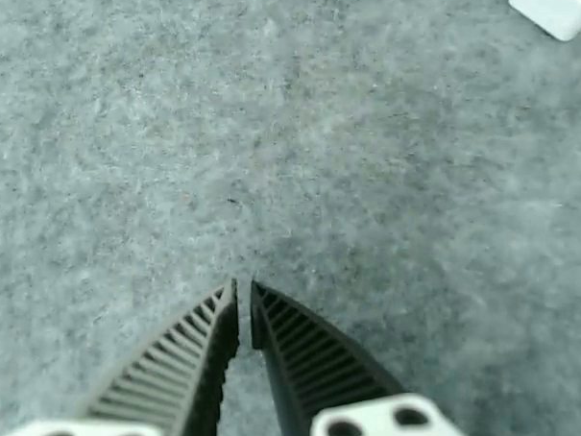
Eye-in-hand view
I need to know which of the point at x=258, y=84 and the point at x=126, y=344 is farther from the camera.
From the camera's viewpoint, the farther of the point at x=258, y=84 and the point at x=126, y=344 is the point at x=258, y=84.

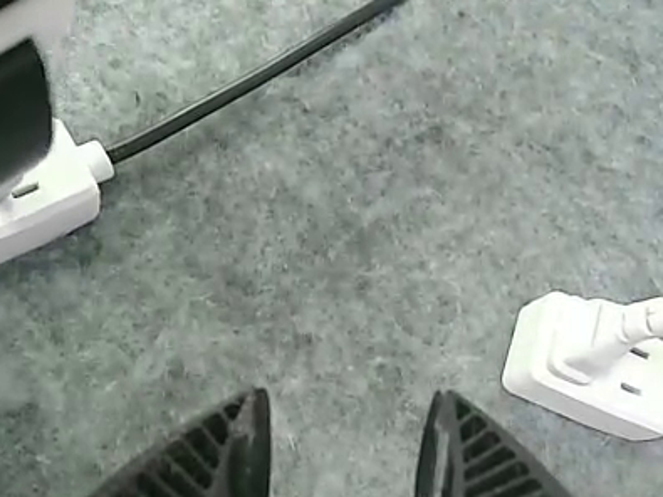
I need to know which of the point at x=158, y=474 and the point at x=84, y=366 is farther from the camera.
From the camera's viewpoint, the farther of the point at x=158, y=474 and the point at x=84, y=366 is the point at x=84, y=366.

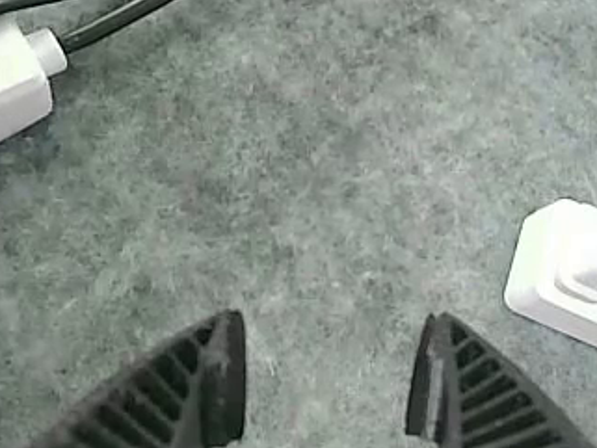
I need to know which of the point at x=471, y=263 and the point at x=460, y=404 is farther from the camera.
From the camera's viewpoint, the farther of the point at x=471, y=263 and the point at x=460, y=404 is the point at x=471, y=263.

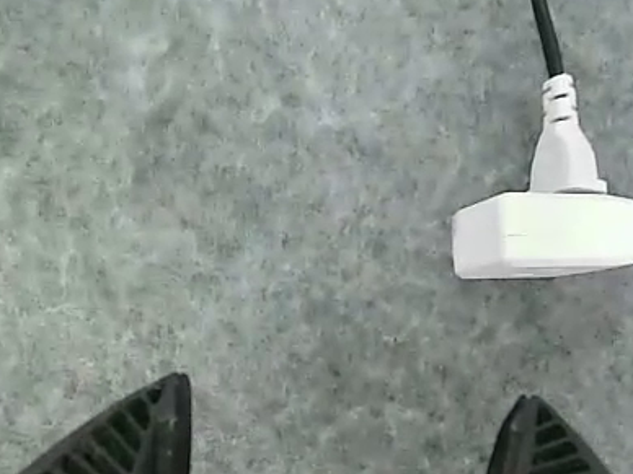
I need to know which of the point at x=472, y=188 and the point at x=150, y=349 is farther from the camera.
From the camera's viewpoint, the farther of the point at x=472, y=188 and the point at x=150, y=349 is the point at x=472, y=188.

